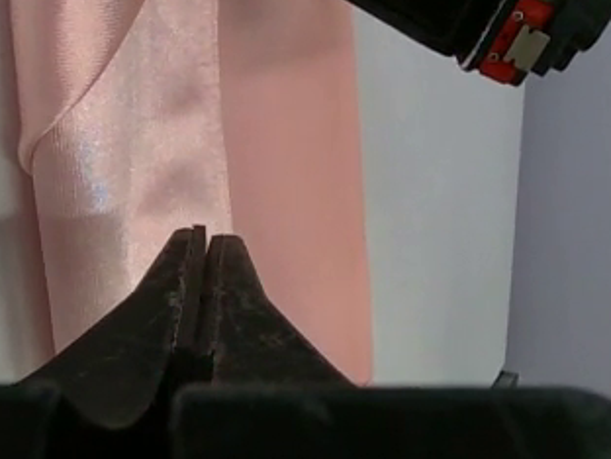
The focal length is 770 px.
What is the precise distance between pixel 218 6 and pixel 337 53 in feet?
0.239

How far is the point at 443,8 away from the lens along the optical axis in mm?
179

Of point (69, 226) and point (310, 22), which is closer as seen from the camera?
point (69, 226)

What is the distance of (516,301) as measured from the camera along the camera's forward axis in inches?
32.68

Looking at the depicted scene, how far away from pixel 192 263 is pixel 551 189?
2.349 feet

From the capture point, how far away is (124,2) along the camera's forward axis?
0.162m

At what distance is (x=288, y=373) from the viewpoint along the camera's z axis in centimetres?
8.2

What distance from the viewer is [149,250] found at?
0.189m

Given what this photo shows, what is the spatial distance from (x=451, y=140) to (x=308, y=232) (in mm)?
236

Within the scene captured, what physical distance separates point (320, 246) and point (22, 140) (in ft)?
0.520

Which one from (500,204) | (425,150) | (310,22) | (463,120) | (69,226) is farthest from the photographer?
(500,204)

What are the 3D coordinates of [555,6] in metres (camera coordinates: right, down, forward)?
(0.053, -0.047, 0.163)

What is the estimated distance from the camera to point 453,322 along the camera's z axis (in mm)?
560

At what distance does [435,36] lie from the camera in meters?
0.180

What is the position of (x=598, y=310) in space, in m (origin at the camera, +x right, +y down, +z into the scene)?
(0.290, 0.079, 0.799)

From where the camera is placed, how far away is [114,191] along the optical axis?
0.562ft

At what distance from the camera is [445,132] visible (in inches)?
18.83

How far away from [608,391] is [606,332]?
0.062 metres

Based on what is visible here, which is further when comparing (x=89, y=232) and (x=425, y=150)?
(x=425, y=150)

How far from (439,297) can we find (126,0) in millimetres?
385

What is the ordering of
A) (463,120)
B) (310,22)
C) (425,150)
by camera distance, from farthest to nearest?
(463,120)
(425,150)
(310,22)

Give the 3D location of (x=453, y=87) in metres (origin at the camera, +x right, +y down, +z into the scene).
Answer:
(0.092, -0.090, 0.486)

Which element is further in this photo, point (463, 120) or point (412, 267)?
point (463, 120)
